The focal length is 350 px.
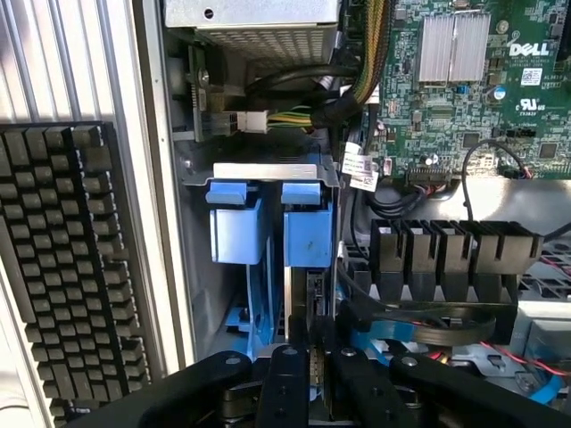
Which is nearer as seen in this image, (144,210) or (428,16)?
(428,16)

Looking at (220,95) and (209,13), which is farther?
(220,95)

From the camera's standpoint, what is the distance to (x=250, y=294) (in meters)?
0.198

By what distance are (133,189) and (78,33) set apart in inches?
5.41

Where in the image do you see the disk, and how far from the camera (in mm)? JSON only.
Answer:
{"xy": [314, 303], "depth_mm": 176}

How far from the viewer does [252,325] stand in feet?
0.662

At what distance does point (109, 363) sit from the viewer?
0.363 m

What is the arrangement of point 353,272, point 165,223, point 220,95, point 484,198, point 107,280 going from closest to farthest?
point 165,223 < point 220,95 < point 353,272 < point 484,198 < point 107,280

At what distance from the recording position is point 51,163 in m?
0.295

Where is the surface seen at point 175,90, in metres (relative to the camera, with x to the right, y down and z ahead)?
(-0.045, -0.052, 0.142)

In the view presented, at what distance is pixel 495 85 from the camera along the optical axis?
255 millimetres

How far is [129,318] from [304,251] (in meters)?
0.261

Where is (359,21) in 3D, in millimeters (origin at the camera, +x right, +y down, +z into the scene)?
(52, -138, 245)

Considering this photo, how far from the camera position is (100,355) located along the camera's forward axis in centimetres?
35.6

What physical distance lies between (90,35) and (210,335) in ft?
0.874

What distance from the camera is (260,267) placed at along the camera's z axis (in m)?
0.208

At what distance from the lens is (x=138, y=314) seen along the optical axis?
1.159ft

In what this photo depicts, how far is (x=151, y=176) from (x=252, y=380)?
269 millimetres
